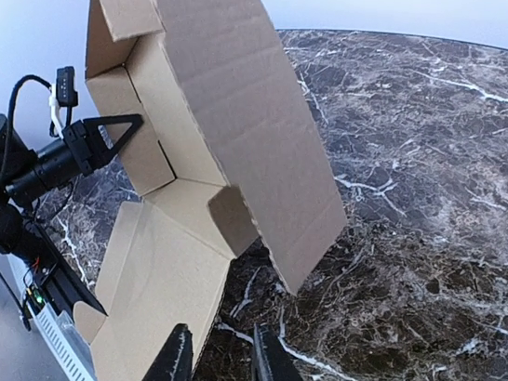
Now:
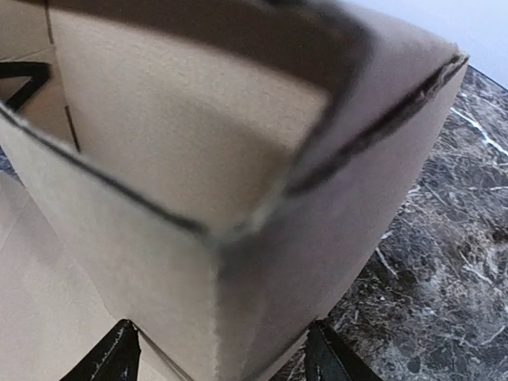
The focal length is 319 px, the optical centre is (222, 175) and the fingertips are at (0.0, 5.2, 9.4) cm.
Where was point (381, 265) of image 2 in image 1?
[391, 209]
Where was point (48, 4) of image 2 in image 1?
[131, 77]
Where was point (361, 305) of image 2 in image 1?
[376, 240]
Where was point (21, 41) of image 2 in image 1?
[121, 102]
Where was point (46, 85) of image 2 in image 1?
[142, 128]
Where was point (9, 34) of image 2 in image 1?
[113, 99]
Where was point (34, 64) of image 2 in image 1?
[132, 115]
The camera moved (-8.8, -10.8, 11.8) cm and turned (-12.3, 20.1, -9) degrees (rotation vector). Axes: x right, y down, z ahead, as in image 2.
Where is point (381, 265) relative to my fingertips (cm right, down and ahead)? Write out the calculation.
In image 1: (391, 209)
Lens distortion: large, but it mostly cancels out here
Corrected for the turn = (391, 209) rotated by (12.3, -20.1, 9) degrees = (264, 155)
Disparity in x = 264 - 381 = -117 px
Pixels from centre = 264 - 222 = 42 px
Depth = (focal length * move right - pixels from centre * move ahead) / disparity = (319 * (-8.8) - 42 * 11.8) / (-117) = (-2807.2 - 495.6) / (-117) = -3302.8 / (-117) = 28.2 cm
Right of the camera ≈ 15.8 cm
Down from the camera ≈ 9.0 cm
Offset = (right, down, depth) - fingertips = (15.8, 9.0, 28.2) - (0.0, 5.2, 9.4) = (15.8, 3.8, 18.8) cm
Between the fingers? no
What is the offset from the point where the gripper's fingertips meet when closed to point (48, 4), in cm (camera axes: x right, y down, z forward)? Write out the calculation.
In image 1: (131, 77)
Lens distortion: too large to triangulate
Depth by eye ≈ 19.2 cm
Right of the camera ≈ -13.1 cm
Down from the camera ≈ -12.9 cm
Offset = (right, down, depth) - fingertips = (-13.1, -12.9, 19.2) - (0.0, 5.2, 9.4) = (-13.1, -18.1, 9.8) cm
Between the fingers? no
